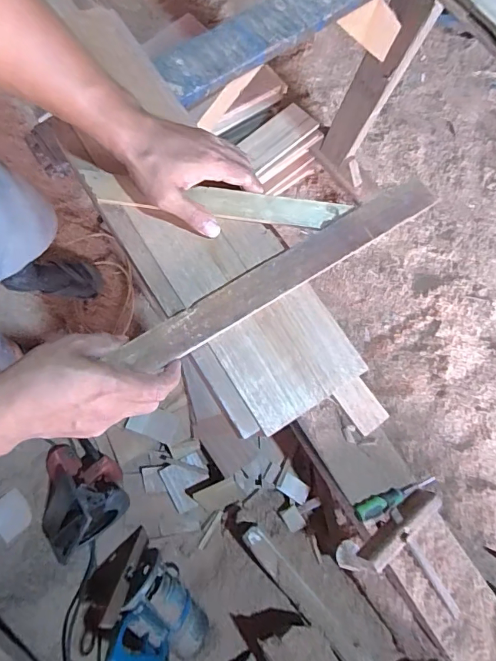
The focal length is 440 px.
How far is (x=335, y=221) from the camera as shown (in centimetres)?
48.7

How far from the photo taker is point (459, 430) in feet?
4.320

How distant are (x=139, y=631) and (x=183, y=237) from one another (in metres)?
0.871

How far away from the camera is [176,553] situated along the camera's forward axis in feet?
3.737

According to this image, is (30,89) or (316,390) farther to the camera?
(316,390)

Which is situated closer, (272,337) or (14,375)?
(14,375)

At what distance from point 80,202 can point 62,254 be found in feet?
0.574

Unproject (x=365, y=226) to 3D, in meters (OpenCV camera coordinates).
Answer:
(0.122, -0.115, 0.491)

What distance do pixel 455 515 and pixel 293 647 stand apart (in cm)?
55.0

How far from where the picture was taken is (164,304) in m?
0.445

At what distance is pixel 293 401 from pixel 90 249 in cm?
104.2

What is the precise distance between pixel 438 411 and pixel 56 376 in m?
1.198

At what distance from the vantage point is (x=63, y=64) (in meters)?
0.342

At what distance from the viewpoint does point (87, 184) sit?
45.4 centimetres

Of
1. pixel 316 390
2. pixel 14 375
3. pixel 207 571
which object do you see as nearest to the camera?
pixel 14 375

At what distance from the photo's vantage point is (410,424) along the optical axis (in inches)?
51.43

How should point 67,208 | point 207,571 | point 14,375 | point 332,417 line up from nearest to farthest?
1. point 14,375
2. point 332,417
3. point 207,571
4. point 67,208

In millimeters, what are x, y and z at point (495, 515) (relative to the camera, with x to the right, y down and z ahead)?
(617, 465, 1269)

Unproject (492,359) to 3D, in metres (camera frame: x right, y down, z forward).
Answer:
(0.676, 0.073, 1.372)

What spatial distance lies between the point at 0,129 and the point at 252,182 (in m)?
1.275

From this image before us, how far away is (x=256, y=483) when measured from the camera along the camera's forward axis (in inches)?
45.78

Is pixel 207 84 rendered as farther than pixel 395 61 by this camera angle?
No

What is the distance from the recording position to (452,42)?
1604mm
